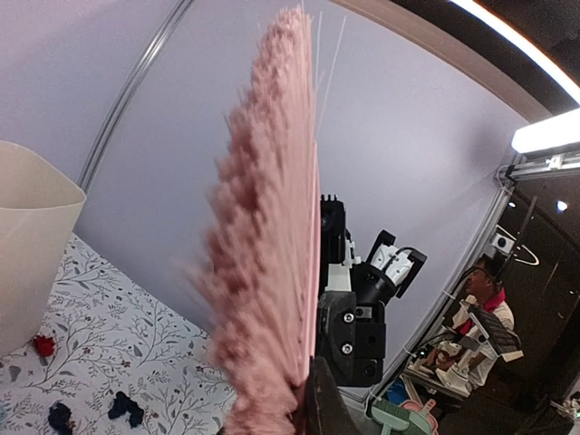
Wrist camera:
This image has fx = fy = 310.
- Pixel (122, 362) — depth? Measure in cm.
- Its depth is about 45.6 cm.
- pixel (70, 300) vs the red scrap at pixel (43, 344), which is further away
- Pixel (70, 300), I'd say.
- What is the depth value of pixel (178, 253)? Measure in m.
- Pixel (178, 253) sits about 0.772 m away.
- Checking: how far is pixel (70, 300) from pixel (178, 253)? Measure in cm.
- Just about 31.6 cm.
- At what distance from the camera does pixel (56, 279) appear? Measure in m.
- About 0.529 m.
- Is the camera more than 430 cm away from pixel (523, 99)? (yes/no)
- no
